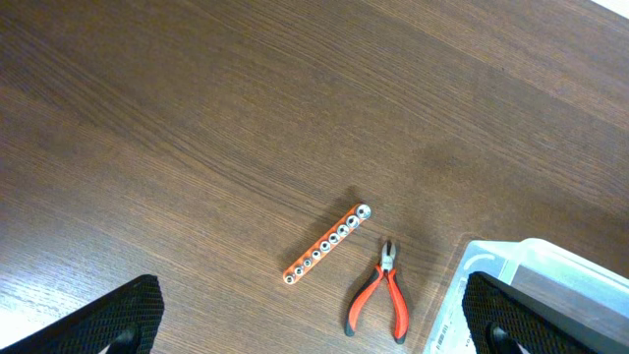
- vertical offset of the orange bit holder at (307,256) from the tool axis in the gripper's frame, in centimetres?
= down 16.1
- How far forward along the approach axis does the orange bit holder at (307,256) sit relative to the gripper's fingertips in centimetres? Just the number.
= 20.8
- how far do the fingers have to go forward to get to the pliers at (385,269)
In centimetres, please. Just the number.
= 20.6
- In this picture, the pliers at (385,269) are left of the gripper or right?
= right
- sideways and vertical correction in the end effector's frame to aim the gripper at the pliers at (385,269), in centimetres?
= right 7.9; down 17.8
